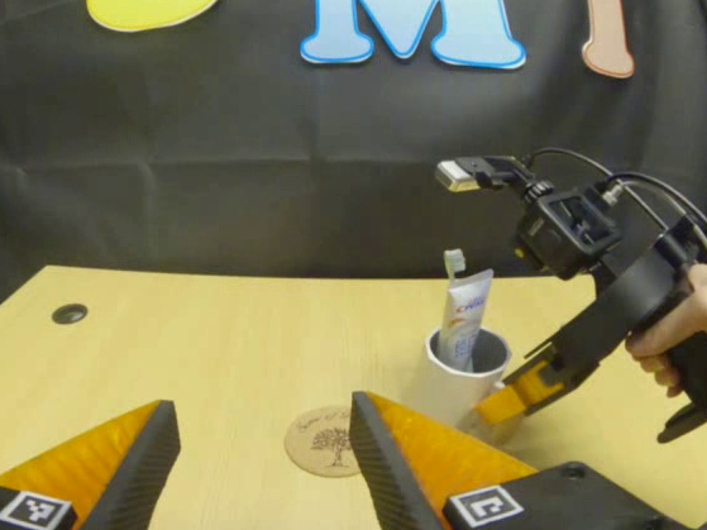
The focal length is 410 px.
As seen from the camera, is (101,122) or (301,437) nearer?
(301,437)

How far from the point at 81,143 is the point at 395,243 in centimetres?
63.6

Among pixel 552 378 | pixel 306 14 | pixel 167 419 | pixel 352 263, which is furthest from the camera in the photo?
pixel 352 263

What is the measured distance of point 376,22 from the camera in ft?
1.873

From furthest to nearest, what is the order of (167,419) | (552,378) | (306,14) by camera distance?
(306,14)
(552,378)
(167,419)

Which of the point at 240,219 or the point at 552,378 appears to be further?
the point at 240,219

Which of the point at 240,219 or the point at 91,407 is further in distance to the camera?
the point at 240,219

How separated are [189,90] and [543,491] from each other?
2.380 feet

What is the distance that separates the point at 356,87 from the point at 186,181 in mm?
354

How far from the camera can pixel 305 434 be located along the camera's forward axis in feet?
1.269

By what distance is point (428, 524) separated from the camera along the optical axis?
79mm

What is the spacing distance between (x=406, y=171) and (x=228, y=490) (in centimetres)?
60.4

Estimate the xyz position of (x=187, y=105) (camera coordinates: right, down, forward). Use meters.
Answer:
(-0.273, -0.312, 0.602)

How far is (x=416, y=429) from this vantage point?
130 millimetres

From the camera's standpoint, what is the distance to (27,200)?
636mm

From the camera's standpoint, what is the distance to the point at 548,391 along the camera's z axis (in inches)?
11.60

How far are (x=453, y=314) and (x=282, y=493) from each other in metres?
0.240

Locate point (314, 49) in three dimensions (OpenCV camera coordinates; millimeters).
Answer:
(-47, -400, 582)

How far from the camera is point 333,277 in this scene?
0.779 meters

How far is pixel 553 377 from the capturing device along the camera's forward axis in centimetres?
29.1

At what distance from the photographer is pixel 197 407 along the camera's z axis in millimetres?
400

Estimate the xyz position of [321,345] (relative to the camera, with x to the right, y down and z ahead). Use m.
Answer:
(-0.039, 0.123, 0.535)

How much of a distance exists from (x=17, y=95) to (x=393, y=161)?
0.761 m
